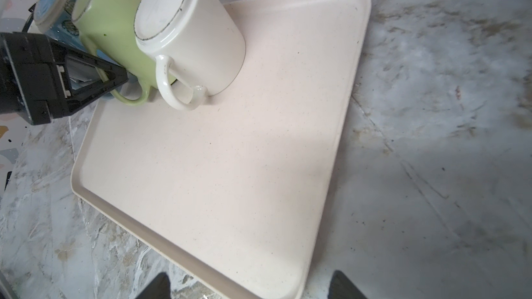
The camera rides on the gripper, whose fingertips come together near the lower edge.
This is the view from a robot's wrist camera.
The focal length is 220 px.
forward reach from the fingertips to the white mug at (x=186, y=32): 5.6in.
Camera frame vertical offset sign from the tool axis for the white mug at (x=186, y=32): Up.
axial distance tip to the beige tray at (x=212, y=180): 5.0in.
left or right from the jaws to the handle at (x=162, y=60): Left.
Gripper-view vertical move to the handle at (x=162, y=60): Up.
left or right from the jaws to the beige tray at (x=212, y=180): Left.
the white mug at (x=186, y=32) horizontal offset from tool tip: 2.1in to the left.
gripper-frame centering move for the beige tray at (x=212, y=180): 1.6in to the left; 1.1in down.
